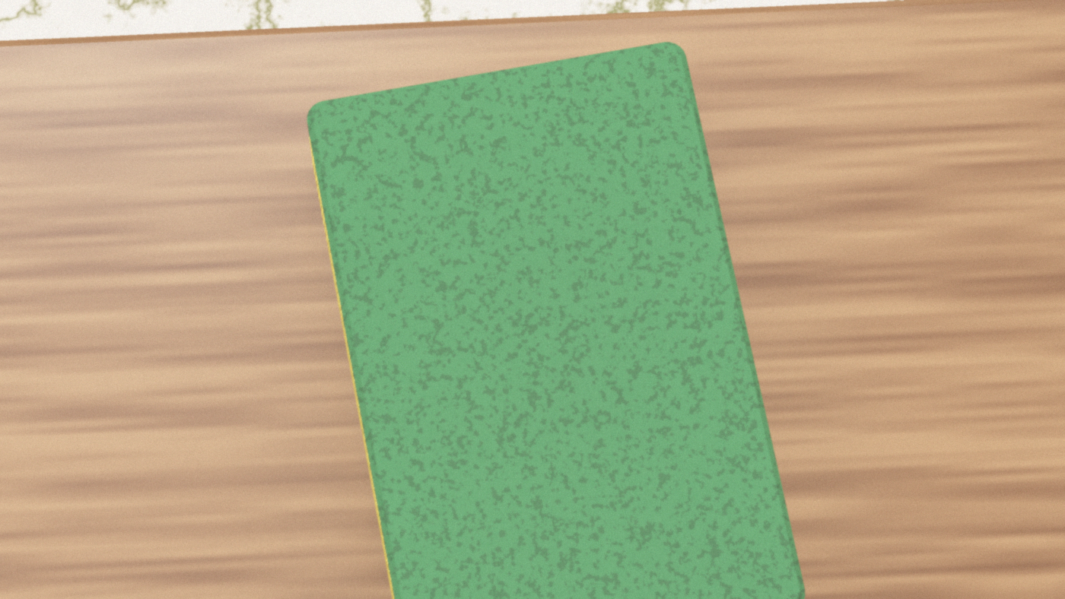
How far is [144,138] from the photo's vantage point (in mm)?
534

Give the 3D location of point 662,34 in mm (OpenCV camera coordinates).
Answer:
(22, -45, 542)

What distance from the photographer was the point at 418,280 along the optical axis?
1.649 feet

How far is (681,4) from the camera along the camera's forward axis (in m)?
1.467

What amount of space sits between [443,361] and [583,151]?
0.042 metres

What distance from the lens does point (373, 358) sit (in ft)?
1.636

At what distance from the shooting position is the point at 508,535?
0.490 metres

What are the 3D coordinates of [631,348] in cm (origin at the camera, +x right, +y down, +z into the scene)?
(1.6, 0.8, 50.0)

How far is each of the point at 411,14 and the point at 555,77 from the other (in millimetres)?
957

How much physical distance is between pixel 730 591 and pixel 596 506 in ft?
0.081

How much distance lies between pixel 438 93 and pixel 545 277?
3.6cm

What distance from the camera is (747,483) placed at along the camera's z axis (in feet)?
1.620

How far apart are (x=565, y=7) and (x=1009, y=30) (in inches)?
36.57

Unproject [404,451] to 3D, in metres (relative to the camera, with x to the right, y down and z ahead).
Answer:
(-0.020, 0.024, 0.494)

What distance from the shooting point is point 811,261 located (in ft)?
1.740

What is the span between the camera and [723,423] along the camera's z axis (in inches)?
19.55

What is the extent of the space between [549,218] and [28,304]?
90 millimetres

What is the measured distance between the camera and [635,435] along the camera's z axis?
49.6cm
